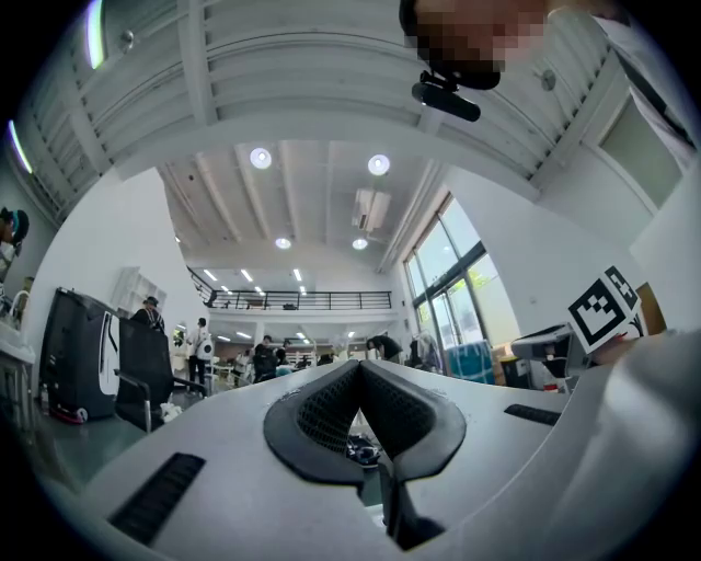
What's the depth of pixel (493,305) in this frame in meters? Reply in plain English.
Roughly 2.56 metres.

What's the camera depth reading for pixel (456,304) in meters? Reply in plain English.
Roughly 3.58 metres from the viewpoint.

Please give distance of pixel (265,216) from pixel (490,221). (in meters) Reply in plain English.
I'd say 6.51 metres.

